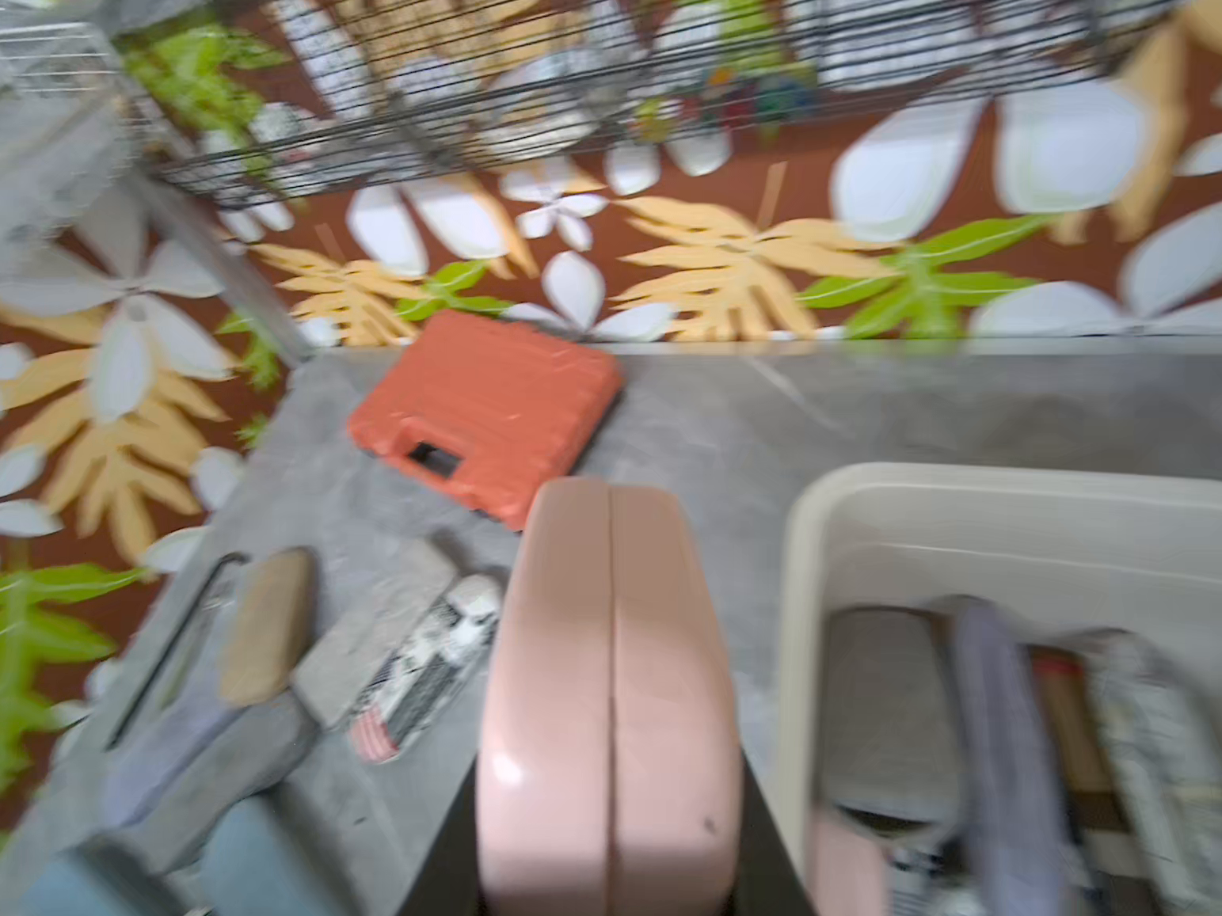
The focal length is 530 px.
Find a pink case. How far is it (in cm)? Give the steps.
Location: (606, 686)
Edge pixels: (485, 706), (735, 706)
Apparent size = 735 - 485 = 250 px
True size: about 2.9 cm
Depth = focal length * true size / apparent size = 530 * 2.9 / 250 = 6.1 cm
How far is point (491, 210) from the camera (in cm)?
54.4
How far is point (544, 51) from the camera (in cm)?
40.0
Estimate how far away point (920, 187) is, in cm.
41.5
